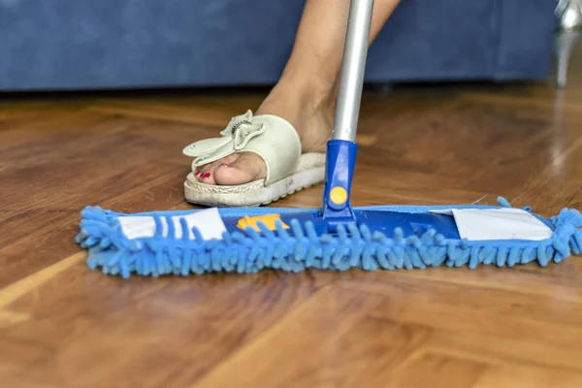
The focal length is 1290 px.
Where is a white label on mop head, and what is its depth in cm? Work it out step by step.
Location: (498, 224)
Edge pixels: (431, 211), (553, 232)
Span in the image = √((553 − 431)² + (232 − 211)²) = 124 px
Physical span ≈ 11.0 cm
Depth = focal length × physical span / span in the image = 1290 × 11.0 / 124 = 114.4 cm
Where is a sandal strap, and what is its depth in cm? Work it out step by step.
Location: (255, 142)
Edge pixels: (186, 146), (300, 145)
Span in the image = √((300 − 186)² + (146 − 145)²) = 114 px
Physical span ≈ 11.7 cm
Depth = focal length × physical span / span in the image = 1290 × 11.7 / 114 = 132.4 cm
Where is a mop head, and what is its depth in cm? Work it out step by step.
Location: (325, 248)
Edge pixels: (77, 241), (581, 237)
Span in the image = √((581 − 77)² + (241 − 237)²) = 504 px
Physical span ≈ 43.9 cm
Depth = focal length × physical span / span in the image = 1290 × 43.9 / 504 = 112.4 cm
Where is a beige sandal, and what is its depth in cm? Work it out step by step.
Location: (265, 146)
Edge pixels: (188, 174), (323, 152)
Span in the image = √((323 − 188)² + (174 − 152)²) = 137 px
Physical span ≈ 14.1 cm
Depth = focal length × physical span / span in the image = 1290 × 14.1 / 137 = 132.8 cm
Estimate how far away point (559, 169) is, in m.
1.49
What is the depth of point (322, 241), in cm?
111.2
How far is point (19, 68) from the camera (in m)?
1.75
